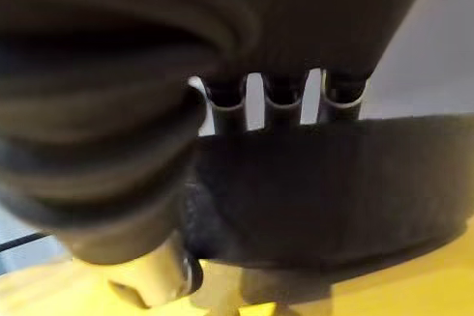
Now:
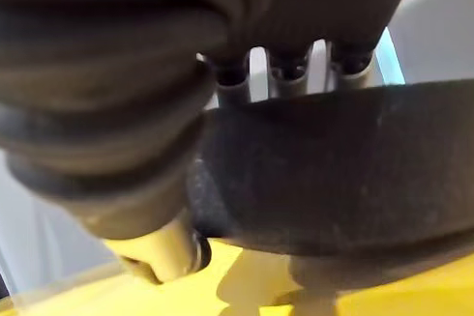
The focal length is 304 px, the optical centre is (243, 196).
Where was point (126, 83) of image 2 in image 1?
on the gripper
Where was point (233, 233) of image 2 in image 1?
on the gripper
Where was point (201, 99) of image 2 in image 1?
on the gripper
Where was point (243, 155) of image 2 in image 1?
moved
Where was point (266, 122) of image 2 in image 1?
moved
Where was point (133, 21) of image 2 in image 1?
on the gripper
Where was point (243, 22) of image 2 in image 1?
on the gripper
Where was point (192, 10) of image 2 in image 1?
on the gripper
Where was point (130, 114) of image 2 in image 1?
on the gripper
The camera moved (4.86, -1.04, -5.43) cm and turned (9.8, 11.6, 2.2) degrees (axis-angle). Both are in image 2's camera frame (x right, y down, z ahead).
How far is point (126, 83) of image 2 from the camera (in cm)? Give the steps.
Match in image 1: it moves with the camera, so can't triangulate
Depth by eye ≈ 5.5 cm
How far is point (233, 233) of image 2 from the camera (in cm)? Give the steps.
Match in image 1: it moves with the camera, so can't triangulate
Depth by eye ≈ 10.5 cm
